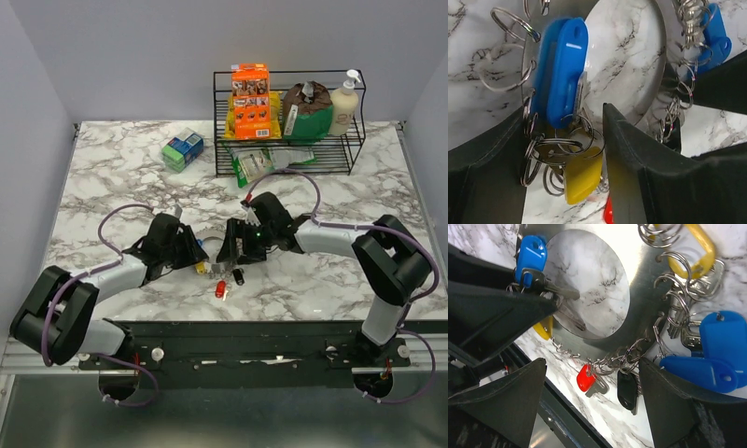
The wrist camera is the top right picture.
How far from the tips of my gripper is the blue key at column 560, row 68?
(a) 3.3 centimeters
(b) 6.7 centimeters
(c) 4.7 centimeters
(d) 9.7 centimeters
a
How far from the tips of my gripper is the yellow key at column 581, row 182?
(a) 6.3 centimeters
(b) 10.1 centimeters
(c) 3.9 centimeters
c
